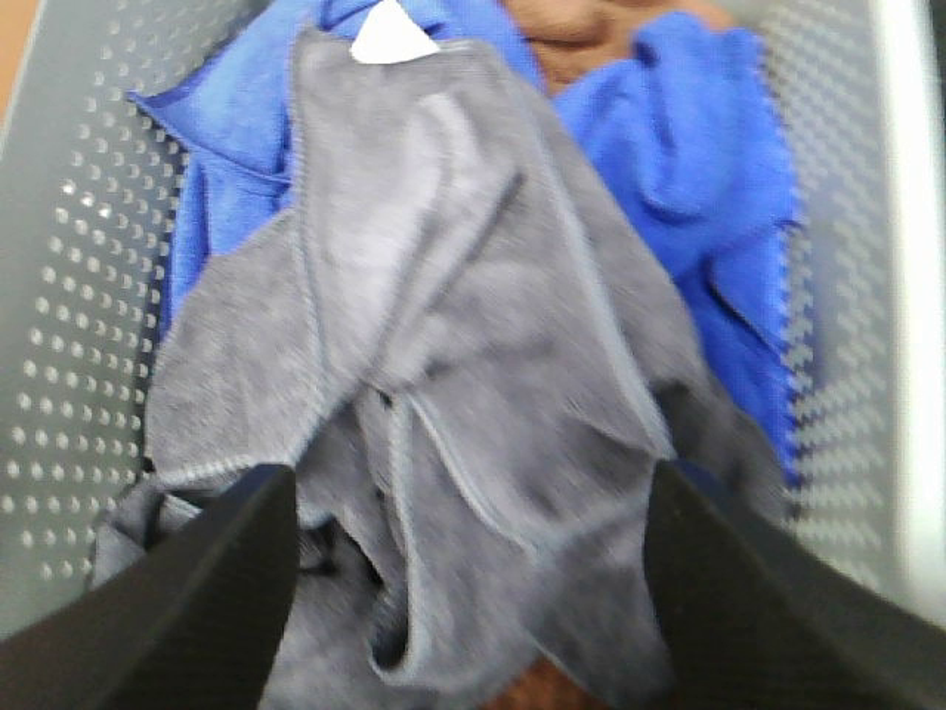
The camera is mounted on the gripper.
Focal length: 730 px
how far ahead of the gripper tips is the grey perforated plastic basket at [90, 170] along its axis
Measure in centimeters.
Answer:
15.9
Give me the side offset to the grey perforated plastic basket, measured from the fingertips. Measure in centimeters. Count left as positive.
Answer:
13.0
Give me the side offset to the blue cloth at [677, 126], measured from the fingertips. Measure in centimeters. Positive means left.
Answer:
-8.1
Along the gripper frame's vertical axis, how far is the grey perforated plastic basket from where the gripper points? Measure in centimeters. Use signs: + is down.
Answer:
-3.1
